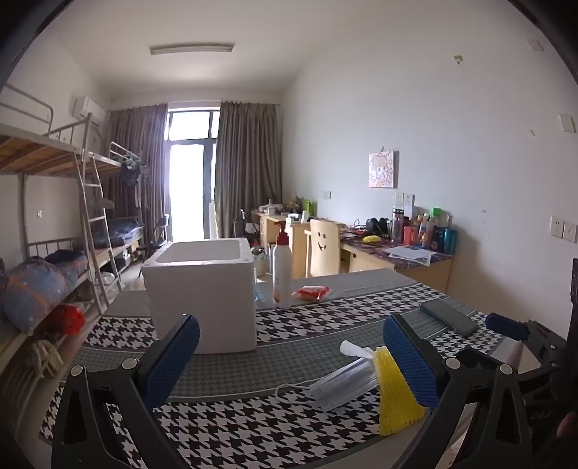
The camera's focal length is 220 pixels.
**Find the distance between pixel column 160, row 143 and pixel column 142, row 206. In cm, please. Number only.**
113.5

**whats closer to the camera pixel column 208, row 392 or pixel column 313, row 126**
pixel column 208, row 392

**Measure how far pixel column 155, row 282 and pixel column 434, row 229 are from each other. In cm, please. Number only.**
140.0

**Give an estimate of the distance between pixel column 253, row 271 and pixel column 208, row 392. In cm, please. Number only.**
19.0

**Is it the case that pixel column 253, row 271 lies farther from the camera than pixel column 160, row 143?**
No.

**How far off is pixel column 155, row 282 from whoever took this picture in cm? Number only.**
27.8

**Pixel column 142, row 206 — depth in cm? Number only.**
304.7

